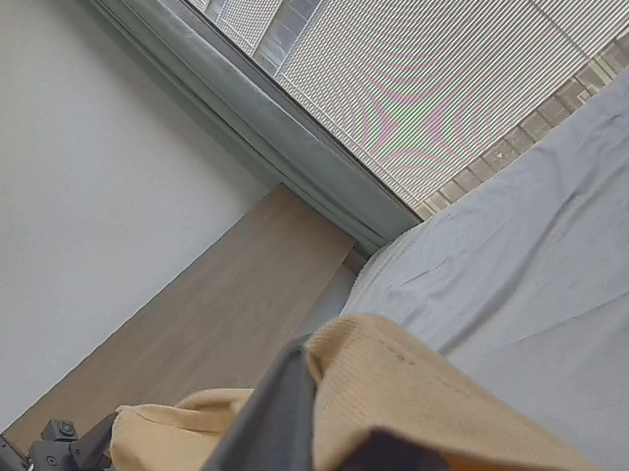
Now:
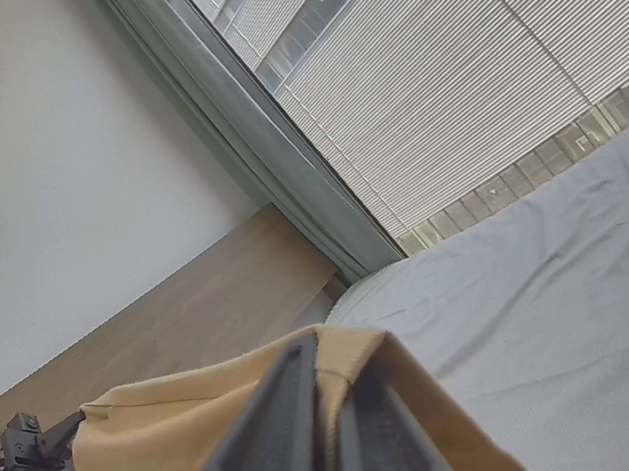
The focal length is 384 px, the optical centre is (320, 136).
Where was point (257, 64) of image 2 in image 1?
[252, 51]
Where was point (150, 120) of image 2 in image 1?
[150, 114]
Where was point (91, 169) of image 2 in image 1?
[97, 169]
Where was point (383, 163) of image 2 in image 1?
[389, 128]
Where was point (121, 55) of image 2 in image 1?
[114, 55]
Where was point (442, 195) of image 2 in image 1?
[452, 154]
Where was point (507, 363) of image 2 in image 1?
[543, 304]
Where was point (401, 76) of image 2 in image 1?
[397, 38]
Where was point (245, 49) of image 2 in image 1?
[238, 38]
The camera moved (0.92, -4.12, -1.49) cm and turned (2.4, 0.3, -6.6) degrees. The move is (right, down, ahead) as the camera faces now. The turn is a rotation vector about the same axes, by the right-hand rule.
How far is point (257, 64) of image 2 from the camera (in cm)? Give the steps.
Same point in image 1: (252, 51)
Lens distortion: small
With the camera's turn undone = (252, 51) rotated by (-2.4, -0.3, 6.6) degrees = (260, 60)
Shift in y = 60 − 64 = -4 px, too small to triangulate
Depth by eye ≈ 161.9 cm
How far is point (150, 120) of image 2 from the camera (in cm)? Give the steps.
Same point in image 1: (150, 114)
Lens distortion: too large to triangulate
Depth by eye ≈ 155.6 cm
